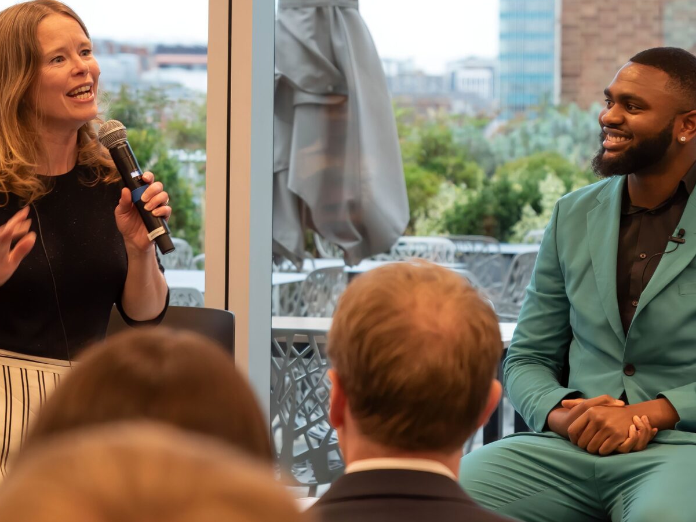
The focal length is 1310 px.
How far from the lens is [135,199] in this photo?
9.46 ft

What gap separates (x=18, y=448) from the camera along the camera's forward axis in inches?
112

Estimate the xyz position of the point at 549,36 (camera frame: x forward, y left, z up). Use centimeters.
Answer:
(448, -69, 77)

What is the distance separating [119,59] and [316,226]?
866mm

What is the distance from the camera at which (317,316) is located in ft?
14.5

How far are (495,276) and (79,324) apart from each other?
6.23ft

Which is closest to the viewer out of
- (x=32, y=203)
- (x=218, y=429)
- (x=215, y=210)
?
(x=218, y=429)

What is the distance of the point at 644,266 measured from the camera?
10.8 ft

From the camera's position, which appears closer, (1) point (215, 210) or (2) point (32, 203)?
(2) point (32, 203)

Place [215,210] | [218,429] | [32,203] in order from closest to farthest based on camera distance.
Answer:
[218,429]
[32,203]
[215,210]

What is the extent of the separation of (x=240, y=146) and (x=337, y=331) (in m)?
2.32

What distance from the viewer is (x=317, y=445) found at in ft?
14.4

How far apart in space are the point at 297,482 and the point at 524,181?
1282 mm

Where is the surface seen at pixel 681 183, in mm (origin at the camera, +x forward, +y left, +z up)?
(3354, -857, 200)

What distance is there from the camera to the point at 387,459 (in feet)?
5.63

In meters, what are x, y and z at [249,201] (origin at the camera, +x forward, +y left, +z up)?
(4.03, 0.30, 0.18)

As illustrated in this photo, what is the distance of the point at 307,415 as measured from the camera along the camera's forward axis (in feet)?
14.3

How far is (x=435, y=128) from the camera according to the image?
450cm

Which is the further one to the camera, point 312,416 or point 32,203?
point 312,416

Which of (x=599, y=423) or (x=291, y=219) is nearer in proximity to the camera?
(x=599, y=423)

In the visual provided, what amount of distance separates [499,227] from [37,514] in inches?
156

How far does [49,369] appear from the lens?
9.55ft

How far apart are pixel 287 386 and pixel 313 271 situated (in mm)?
404
